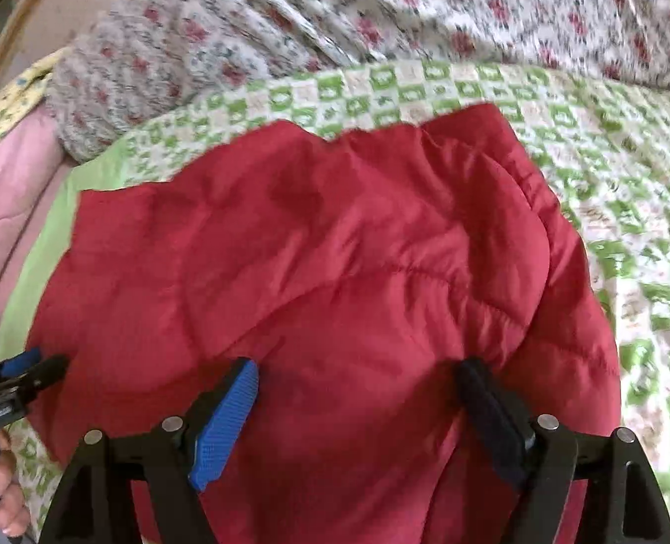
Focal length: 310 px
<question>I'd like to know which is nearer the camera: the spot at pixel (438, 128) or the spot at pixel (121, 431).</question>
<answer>spot at pixel (121, 431)</answer>
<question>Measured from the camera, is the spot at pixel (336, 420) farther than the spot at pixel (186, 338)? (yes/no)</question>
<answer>no</answer>
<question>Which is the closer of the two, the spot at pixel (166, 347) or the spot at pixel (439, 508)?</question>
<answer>spot at pixel (439, 508)</answer>
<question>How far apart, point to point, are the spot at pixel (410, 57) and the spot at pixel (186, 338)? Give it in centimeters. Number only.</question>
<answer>48.8</answer>
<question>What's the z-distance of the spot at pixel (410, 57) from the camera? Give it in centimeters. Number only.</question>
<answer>38.8</answer>
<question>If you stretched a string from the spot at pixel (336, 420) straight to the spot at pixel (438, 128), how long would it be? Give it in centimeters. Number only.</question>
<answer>17.5</answer>
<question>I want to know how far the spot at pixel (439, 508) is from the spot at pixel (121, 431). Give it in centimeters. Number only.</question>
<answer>14.5</answer>
